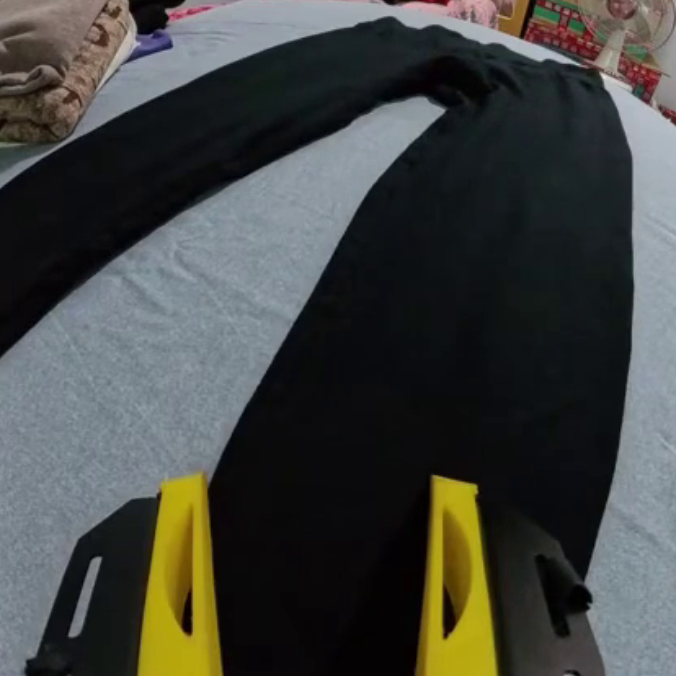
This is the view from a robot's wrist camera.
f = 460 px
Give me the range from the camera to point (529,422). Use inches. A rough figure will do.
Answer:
6in
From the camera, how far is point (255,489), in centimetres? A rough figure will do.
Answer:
13cm
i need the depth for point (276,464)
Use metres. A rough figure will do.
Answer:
0.13m
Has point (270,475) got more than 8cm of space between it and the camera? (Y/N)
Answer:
Y
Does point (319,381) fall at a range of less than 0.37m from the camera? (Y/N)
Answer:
Y
